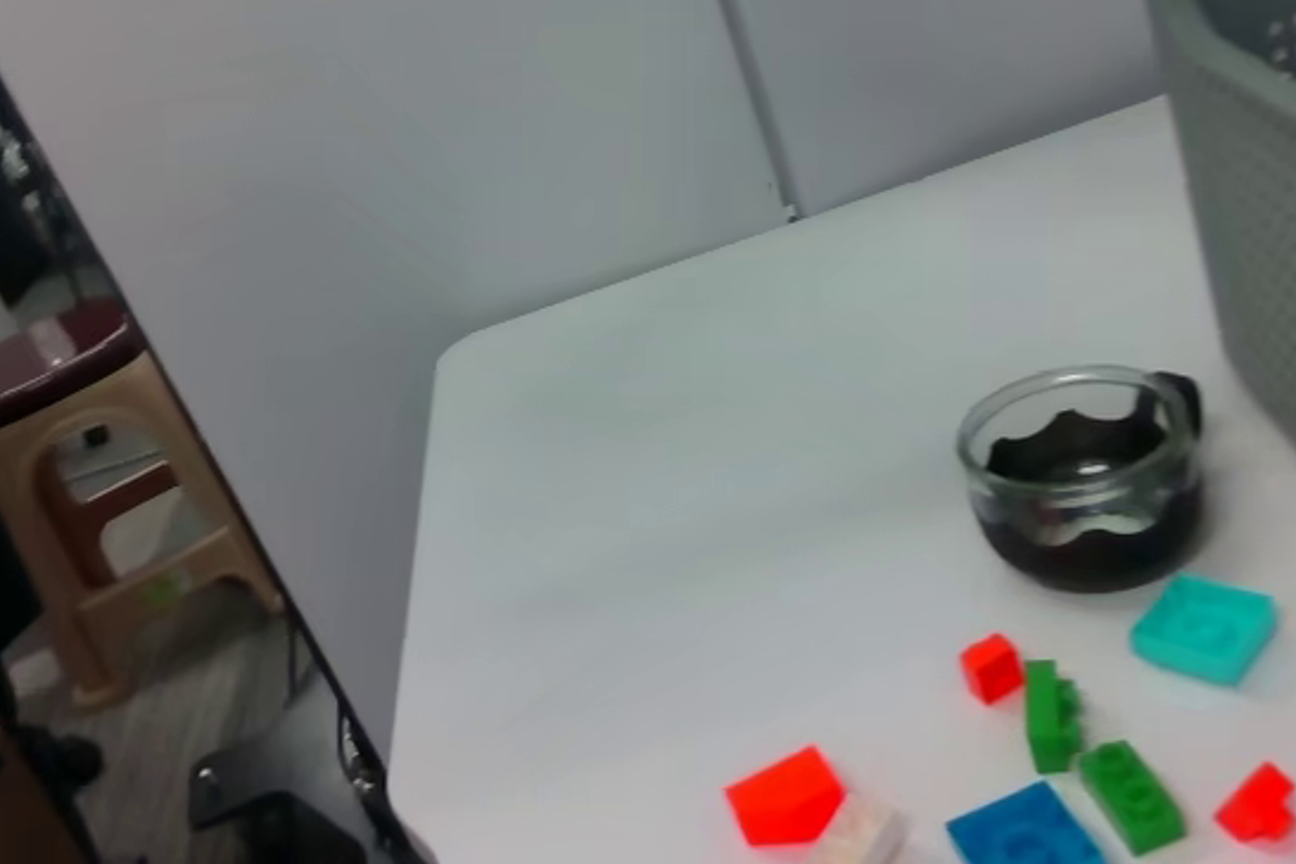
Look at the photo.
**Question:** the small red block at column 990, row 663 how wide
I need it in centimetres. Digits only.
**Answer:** 1.8

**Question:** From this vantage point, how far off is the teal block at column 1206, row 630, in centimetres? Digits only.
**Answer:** 44.0

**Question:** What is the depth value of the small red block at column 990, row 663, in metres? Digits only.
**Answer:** 0.450

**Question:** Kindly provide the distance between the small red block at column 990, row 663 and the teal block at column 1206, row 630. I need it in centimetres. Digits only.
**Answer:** 6.5

